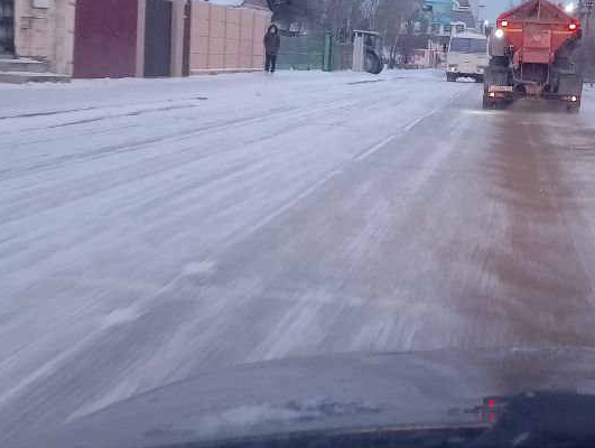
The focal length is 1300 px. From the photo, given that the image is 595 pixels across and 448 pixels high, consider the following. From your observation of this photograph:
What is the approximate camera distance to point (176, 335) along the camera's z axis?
6177 millimetres

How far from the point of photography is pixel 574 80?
34666 mm

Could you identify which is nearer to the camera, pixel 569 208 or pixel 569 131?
pixel 569 208

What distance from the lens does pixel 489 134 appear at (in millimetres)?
22804

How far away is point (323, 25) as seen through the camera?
74.4 m

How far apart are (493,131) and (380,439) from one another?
2211cm

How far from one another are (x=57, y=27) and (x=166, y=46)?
979 centimetres

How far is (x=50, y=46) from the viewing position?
98.5 ft

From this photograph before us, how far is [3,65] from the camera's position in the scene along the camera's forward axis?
2684 centimetres

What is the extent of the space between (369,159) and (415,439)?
14152 millimetres

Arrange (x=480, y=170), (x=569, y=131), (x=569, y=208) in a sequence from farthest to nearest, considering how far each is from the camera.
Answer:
(x=569, y=131), (x=480, y=170), (x=569, y=208)

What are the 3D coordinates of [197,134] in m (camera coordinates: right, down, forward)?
(-1.41, -1.27, 18.79)

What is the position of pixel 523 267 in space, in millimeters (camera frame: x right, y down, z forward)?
(1501, 285, 8538)

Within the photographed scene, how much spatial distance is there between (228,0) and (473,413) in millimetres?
54168

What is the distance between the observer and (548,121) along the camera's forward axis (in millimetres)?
28956

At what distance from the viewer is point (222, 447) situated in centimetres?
220

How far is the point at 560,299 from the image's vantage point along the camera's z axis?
742cm

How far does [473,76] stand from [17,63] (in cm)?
3676

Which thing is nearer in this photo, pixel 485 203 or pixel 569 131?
pixel 485 203

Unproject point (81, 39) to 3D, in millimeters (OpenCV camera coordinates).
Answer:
(-5405, -4623, 33352)

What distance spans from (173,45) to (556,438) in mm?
39299

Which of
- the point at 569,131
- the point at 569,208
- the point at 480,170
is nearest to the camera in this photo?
the point at 569,208
